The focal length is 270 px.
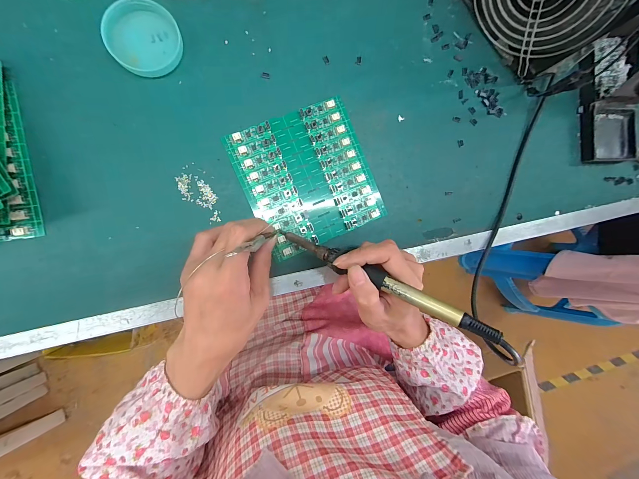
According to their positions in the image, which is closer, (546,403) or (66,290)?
(66,290)

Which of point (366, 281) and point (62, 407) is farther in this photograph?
point (62, 407)

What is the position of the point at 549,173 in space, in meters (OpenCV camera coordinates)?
(0.289, -0.083, 0.345)

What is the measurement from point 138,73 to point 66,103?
69 millimetres

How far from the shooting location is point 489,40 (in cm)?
32.5

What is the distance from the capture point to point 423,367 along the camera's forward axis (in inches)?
11.68

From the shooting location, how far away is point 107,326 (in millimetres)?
263

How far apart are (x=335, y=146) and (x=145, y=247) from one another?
22.0cm

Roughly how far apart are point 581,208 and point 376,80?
31.1 cm

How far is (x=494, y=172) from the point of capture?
1.092 feet

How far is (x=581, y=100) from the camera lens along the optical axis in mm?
346

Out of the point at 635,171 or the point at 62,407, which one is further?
the point at 62,407

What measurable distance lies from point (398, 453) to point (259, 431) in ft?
0.388

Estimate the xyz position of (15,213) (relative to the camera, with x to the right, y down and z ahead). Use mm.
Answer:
(-274, -23, 248)

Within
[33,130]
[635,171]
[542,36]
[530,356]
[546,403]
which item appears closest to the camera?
[33,130]

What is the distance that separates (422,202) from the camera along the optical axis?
319mm

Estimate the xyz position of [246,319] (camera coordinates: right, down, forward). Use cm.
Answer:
(-6.0, 6.6, 22.6)

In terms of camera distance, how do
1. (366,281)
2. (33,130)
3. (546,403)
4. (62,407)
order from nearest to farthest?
(366,281)
(33,130)
(62,407)
(546,403)

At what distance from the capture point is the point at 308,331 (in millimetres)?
395

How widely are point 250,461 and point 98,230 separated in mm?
245

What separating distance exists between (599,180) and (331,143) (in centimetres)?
36.4

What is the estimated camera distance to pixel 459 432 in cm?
31.5

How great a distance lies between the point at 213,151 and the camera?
10.99 inches
